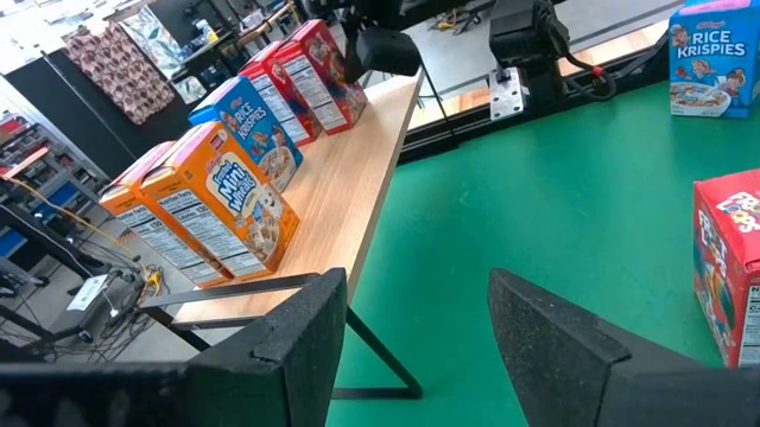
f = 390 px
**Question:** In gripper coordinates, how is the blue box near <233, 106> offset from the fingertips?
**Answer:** left 17.3 cm, up 2.7 cm, forward 33.2 cm

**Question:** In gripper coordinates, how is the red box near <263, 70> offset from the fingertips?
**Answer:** left 15.9 cm, up 6.4 cm, forward 40.4 cm

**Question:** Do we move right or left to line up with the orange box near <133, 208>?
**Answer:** left

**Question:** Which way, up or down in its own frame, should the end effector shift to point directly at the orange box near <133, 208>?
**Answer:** down

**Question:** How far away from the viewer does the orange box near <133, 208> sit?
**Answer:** 30.8 cm

